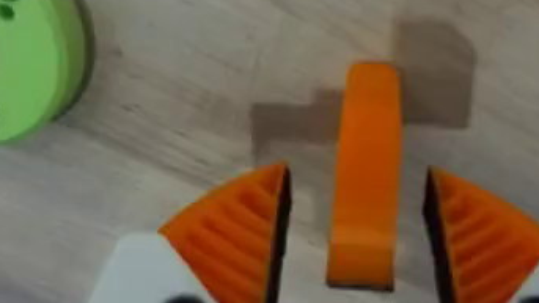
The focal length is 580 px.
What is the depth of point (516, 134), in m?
0.241
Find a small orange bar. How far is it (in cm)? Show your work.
Position in the image: (368, 162)
Edges: (334, 174), (399, 178)
Size in pixels = √((399 - 334)² + (178 - 174)²) = 65 px
Actual size ≈ 2.0 cm
Depth = focal length × actual size / size in pixels = 580 × 2.0 / 65 = 17.8 cm
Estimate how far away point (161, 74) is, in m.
0.235
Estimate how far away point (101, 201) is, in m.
0.265
